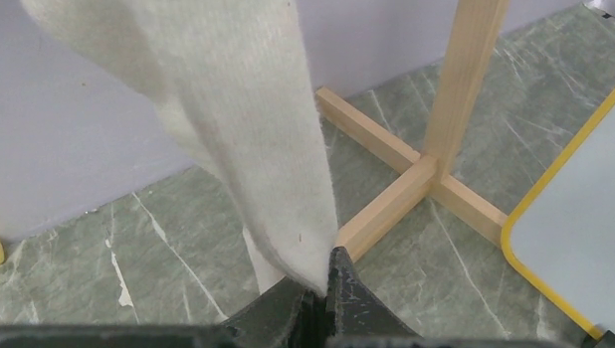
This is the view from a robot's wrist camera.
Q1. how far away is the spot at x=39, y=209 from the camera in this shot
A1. Approximately 0.342 m.

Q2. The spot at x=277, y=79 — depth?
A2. Roughly 0.081 m from the viewpoint.

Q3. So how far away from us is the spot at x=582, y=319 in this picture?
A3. It's roughly 0.254 m from the lens.

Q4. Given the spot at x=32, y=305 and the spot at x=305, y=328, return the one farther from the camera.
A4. The spot at x=32, y=305 lies farther out.

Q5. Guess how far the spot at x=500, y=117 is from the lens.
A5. Somewhere near 0.408 m.

